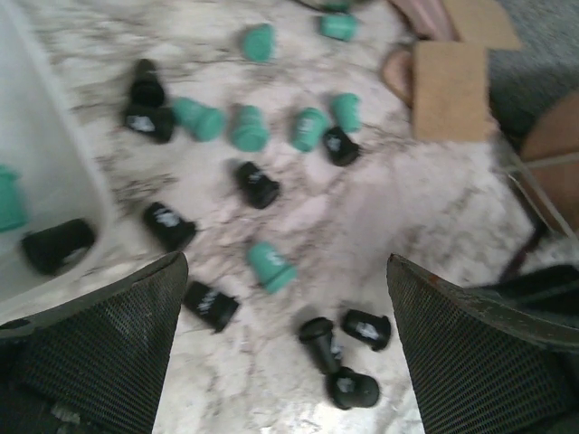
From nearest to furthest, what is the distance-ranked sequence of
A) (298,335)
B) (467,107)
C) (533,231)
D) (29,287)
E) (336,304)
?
(29,287)
(298,335)
(336,304)
(467,107)
(533,231)

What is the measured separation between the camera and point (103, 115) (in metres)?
0.32

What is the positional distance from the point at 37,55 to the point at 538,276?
387 mm

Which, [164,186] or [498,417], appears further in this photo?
[164,186]

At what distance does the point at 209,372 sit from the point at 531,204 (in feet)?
1.74

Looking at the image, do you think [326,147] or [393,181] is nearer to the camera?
[326,147]

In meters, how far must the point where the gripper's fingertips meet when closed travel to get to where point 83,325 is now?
0.08

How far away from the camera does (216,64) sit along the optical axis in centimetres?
39.9

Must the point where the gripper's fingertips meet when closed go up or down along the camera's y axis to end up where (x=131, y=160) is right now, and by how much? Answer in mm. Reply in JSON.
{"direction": "up", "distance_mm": 71}

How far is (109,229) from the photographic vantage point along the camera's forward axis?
233 millimetres

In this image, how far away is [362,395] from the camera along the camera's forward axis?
0.972ft

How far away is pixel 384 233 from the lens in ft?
1.38

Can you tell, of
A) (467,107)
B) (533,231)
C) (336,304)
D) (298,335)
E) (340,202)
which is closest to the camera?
(298,335)

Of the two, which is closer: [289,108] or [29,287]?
[29,287]

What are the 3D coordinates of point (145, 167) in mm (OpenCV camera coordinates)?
(-132, -47, 324)

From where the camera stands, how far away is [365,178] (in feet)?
1.43

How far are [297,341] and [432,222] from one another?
0.815 ft

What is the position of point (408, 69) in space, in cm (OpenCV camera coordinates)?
(18.0, -22.6, 53.2)

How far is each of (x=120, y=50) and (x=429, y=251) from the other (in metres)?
0.41

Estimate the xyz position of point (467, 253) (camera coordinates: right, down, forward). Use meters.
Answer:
(0.238, 0.047, 0.471)

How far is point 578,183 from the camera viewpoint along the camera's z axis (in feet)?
1.66

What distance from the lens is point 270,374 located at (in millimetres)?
309

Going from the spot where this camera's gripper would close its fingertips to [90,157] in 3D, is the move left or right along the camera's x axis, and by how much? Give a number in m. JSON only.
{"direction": "left", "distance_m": 0.132}

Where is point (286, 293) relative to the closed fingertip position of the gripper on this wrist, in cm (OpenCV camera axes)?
(0.3, 5.4, 19.3)

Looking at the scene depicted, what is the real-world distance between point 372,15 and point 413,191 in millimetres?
304

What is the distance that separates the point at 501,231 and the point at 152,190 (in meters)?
0.48

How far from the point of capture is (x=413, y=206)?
18.00 inches
